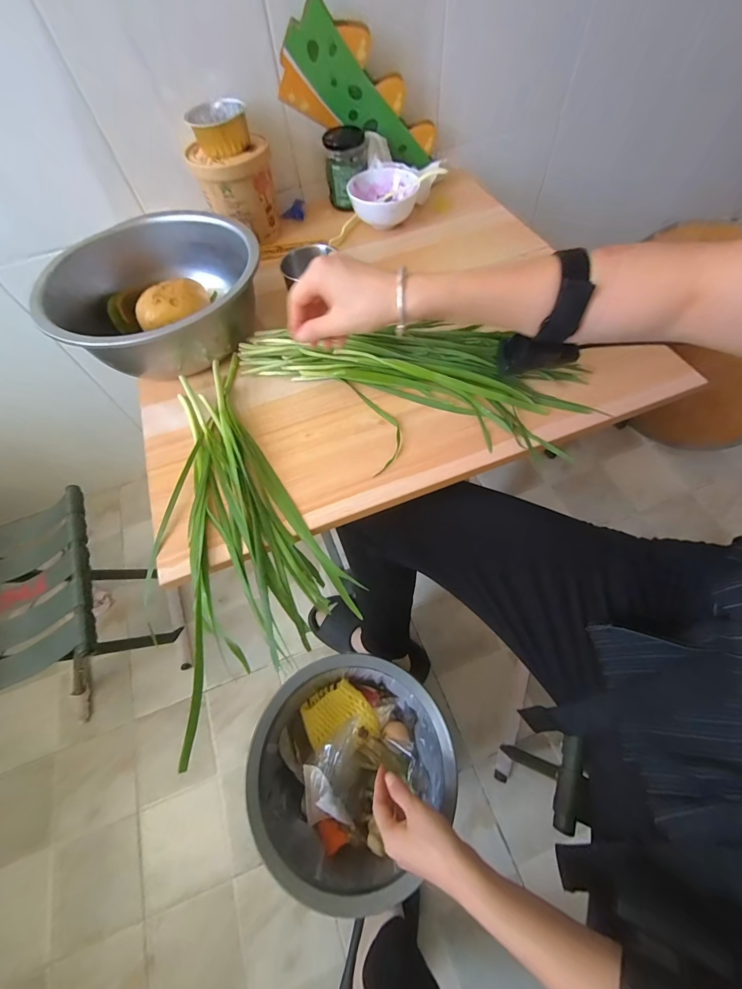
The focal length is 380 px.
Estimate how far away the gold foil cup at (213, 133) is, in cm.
51.4
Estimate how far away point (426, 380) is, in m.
0.413
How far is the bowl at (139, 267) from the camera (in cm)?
47.2
